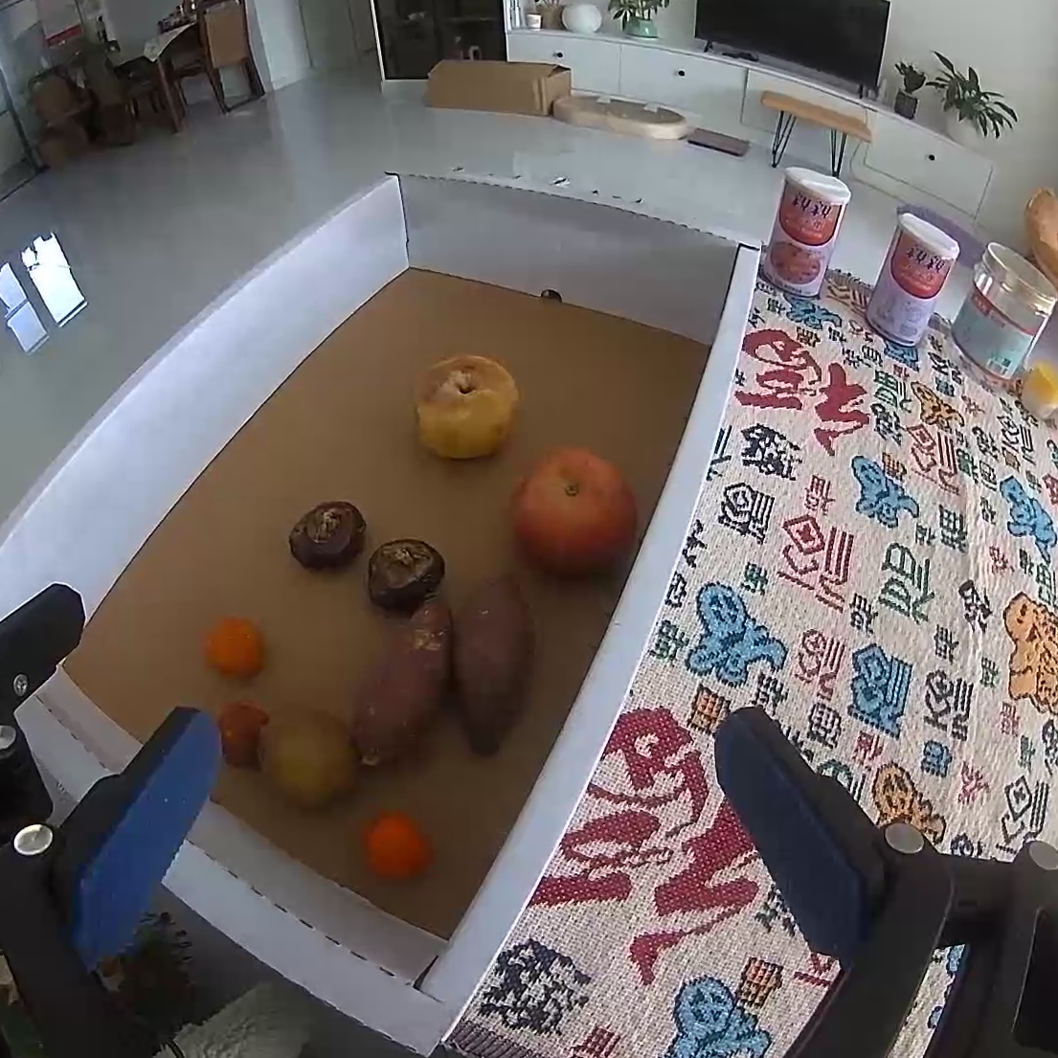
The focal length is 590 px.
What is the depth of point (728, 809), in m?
0.25
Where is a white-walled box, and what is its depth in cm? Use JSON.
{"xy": [404, 979], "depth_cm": 14.2}
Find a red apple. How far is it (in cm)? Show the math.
Location: (574, 507)
Endpoints: (538, 564), (614, 466)
Size in the image = √((614 - 538)² + (564 - 466)²) = 124 px
True size ≈ 6.3 cm
Depth = focal length · true size / size in the image = 590 · 6.3 / 124 = 30.0 cm
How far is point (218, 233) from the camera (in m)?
1.83
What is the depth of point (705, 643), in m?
0.30
